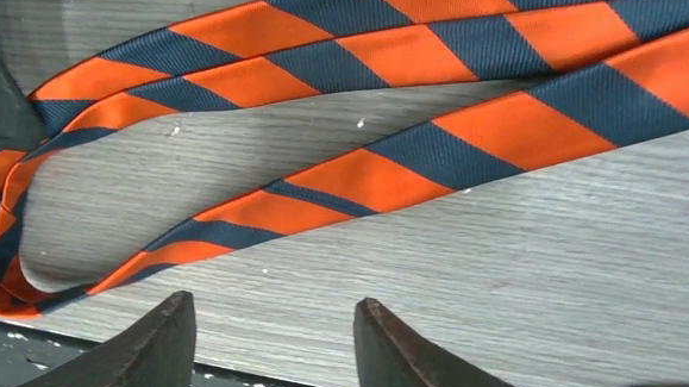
How far to go forward till I'm level with the orange-and-navy striped fabric necktie? [centimetres]
7.8
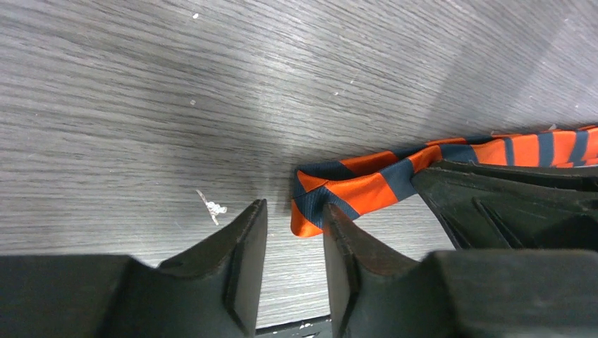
How far to go forward till I'm level with the fabric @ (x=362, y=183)? [centimetres]
1.5
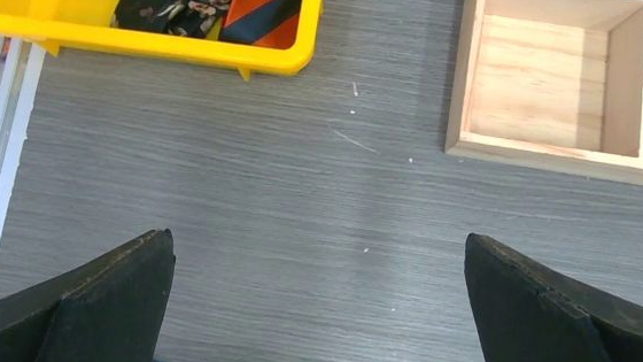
How far to go forward till I'm level with the orange-and-navy striped fabric necktie? [centimetres]
23.5
